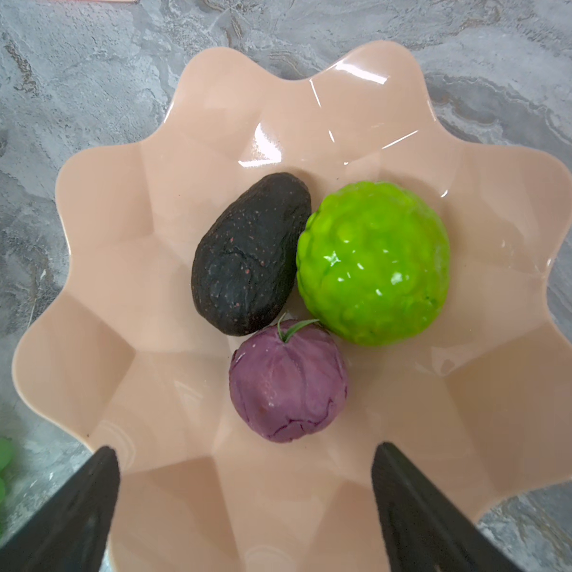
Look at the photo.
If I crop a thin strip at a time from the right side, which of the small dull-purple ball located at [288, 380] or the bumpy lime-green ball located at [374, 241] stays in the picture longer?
the small dull-purple ball
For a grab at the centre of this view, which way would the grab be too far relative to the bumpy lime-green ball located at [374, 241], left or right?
left
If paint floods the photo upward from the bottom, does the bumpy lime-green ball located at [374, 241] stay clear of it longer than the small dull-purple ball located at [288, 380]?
yes
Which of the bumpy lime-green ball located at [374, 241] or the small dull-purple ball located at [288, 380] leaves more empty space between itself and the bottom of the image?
the bumpy lime-green ball
